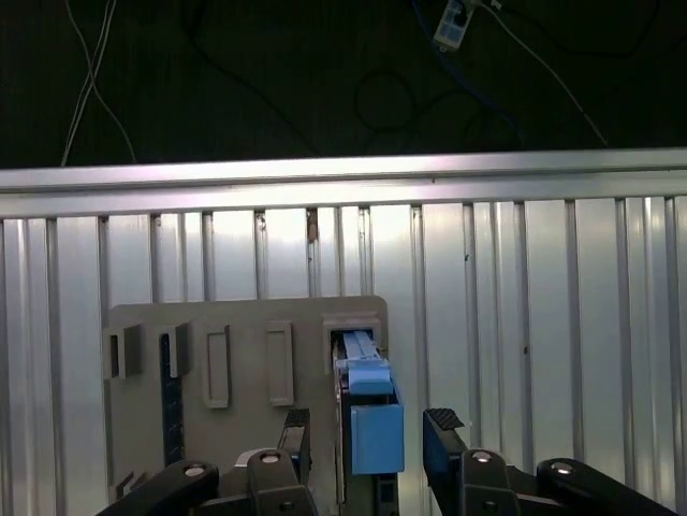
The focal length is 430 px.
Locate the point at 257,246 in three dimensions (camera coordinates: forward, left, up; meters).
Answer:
(0.328, 0.064, 0.012)

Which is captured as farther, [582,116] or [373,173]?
[582,116]

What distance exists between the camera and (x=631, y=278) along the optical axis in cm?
32.8

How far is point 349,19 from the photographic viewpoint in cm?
115.4

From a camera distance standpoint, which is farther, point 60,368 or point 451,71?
point 451,71

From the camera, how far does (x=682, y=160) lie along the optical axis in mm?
325

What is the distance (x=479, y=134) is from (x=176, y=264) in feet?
3.426

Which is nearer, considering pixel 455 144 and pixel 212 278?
pixel 212 278

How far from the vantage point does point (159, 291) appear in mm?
324

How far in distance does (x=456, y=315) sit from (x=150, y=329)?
23.0 cm

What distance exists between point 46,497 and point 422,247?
1.127 ft

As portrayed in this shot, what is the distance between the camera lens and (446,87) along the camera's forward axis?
1.161 metres

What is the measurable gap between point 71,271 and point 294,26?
1062 mm

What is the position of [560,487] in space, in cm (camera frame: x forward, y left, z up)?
(10.2, -5.3, -5.4)

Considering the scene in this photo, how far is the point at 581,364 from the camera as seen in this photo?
32.6cm

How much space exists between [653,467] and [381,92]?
104.9 cm

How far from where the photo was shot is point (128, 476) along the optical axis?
1.005ft

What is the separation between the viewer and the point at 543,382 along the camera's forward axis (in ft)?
1.069

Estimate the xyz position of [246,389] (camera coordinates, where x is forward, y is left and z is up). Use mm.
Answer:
(313, 69, -93)

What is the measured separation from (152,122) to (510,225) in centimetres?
111.0

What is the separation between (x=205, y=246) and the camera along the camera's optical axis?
1.074 feet
